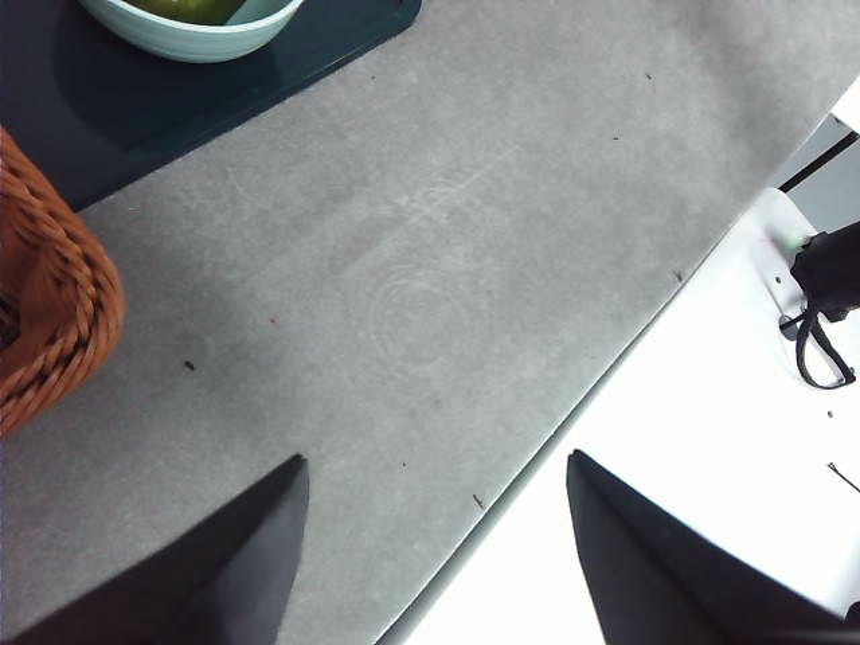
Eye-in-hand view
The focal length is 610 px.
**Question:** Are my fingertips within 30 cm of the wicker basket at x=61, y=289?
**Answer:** yep

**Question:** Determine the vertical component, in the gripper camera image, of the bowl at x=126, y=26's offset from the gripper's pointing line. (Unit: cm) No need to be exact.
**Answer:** up by 10 cm

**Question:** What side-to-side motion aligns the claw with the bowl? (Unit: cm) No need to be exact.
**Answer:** left by 14 cm

